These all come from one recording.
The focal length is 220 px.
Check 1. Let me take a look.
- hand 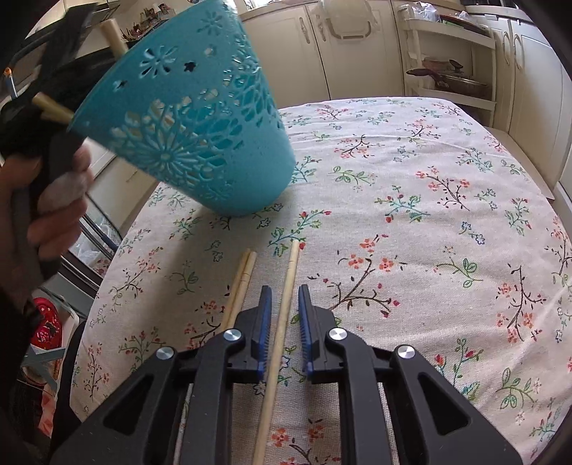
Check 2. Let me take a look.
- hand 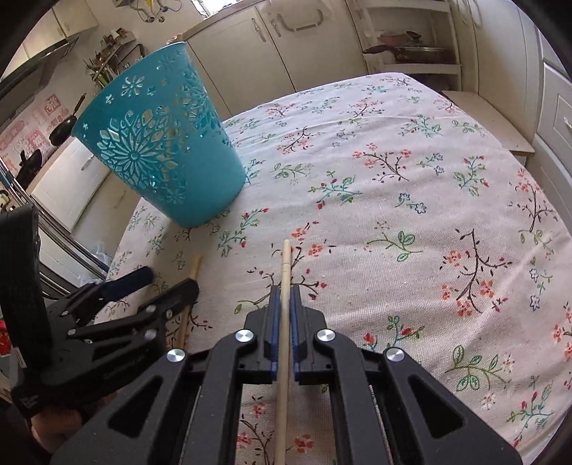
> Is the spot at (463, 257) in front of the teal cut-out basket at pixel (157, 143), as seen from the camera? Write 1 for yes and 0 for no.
1
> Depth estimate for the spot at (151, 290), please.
approximately 0.182 m
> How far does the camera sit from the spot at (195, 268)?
approximately 0.174 m
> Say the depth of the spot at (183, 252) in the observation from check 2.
approximately 0.194 m
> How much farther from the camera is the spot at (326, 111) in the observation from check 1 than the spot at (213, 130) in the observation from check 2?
0.129 m
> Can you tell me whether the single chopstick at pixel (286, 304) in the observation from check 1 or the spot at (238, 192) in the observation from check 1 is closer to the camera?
the single chopstick at pixel (286, 304) in the observation from check 1
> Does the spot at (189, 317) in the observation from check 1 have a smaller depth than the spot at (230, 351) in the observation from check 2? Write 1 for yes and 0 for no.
0
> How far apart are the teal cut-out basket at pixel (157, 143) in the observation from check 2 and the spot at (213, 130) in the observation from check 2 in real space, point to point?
approximately 0.052 m
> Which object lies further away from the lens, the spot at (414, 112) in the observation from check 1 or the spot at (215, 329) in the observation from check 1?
the spot at (414, 112) in the observation from check 1
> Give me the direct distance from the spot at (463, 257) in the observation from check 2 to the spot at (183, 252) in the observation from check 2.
approximately 0.224 m
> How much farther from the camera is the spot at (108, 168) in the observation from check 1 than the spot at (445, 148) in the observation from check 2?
0.710 m
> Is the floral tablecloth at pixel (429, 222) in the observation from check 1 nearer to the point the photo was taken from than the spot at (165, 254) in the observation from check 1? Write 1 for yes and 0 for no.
1
